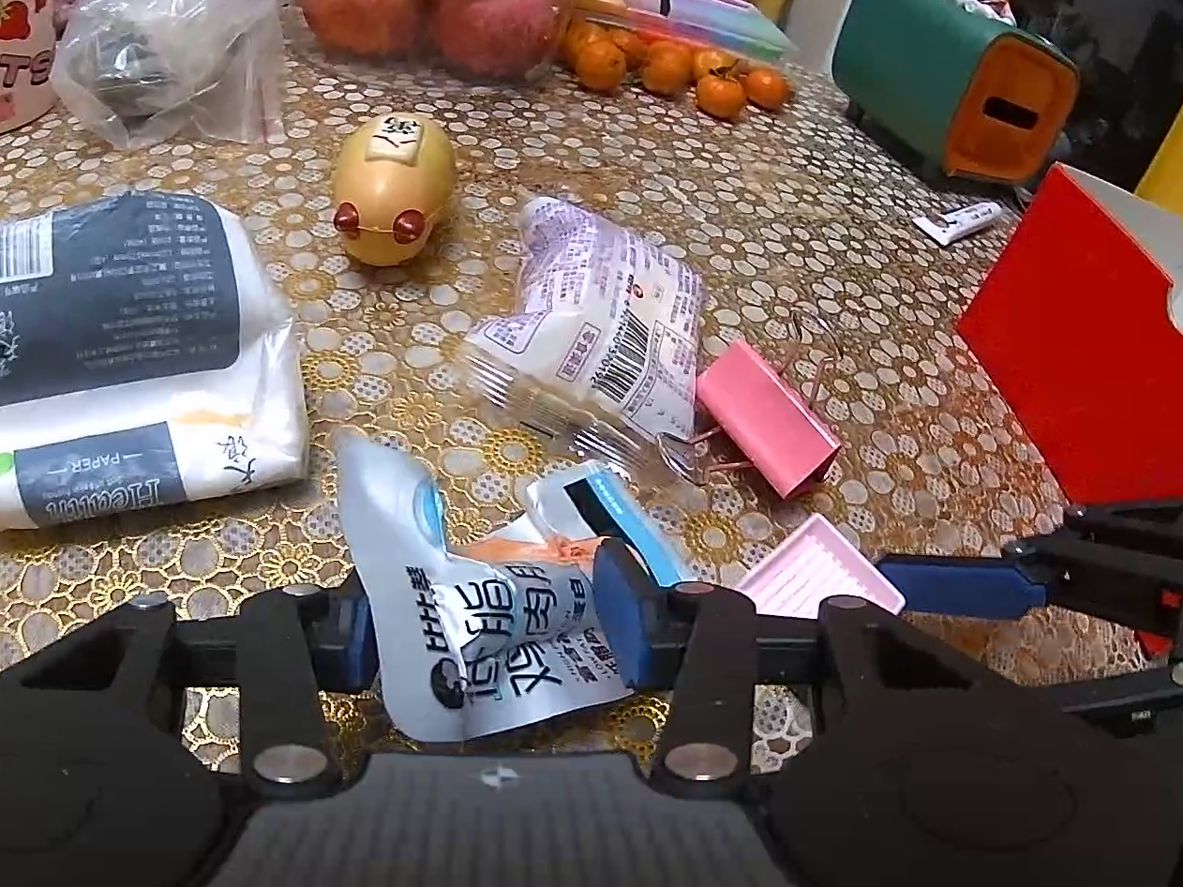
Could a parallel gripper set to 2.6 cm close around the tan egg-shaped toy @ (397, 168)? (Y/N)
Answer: N
